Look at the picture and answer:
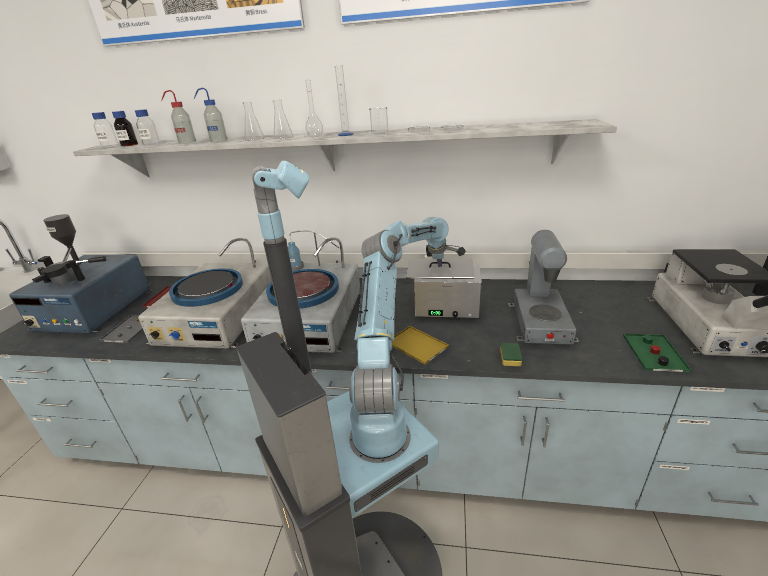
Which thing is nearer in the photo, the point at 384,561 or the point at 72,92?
the point at 384,561

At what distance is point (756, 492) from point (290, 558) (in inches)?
72.22

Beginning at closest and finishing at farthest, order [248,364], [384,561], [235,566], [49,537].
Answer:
[248,364] < [384,561] < [235,566] < [49,537]

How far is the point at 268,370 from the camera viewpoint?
81.9 centimetres

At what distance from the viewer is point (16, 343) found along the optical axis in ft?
5.777

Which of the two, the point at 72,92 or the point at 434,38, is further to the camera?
the point at 72,92

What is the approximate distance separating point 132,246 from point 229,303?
3.250 feet

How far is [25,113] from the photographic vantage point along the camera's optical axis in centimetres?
193.4

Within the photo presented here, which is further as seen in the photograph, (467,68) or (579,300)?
(579,300)

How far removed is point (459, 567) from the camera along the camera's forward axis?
62.79 inches

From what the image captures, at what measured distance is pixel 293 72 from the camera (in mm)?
1677

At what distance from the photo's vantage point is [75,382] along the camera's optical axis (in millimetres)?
1790

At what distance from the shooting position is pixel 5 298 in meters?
2.354

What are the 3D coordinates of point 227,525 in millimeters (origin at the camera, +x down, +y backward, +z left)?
(1065, -1806, 702)

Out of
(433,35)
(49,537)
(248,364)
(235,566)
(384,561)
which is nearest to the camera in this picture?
(248,364)

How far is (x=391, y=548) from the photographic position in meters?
1.435

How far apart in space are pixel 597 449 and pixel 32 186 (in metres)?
2.964

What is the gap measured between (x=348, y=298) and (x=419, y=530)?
3.048ft

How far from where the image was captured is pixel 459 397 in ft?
4.952

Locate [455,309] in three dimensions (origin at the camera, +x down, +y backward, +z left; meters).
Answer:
(0.090, -1.680, -0.298)

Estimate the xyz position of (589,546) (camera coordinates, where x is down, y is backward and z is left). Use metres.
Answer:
(1.047, -1.632, -0.832)

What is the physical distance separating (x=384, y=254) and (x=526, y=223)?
0.979 meters

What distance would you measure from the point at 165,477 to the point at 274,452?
1.530 metres
